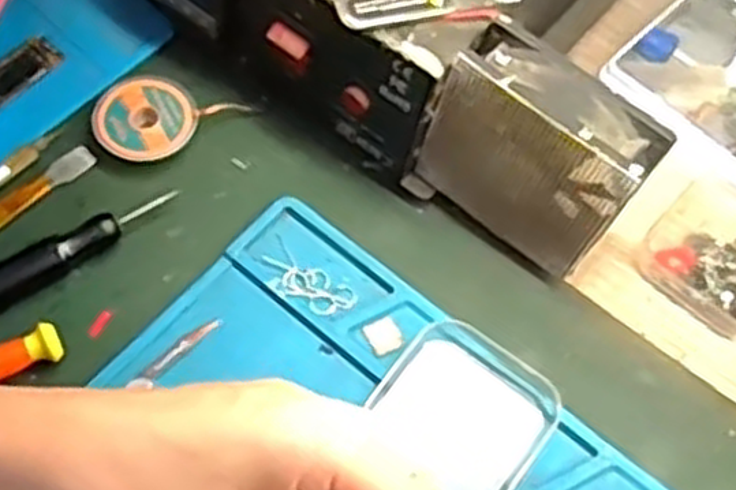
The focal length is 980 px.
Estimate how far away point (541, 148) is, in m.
0.380
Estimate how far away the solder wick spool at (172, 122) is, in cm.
44.6
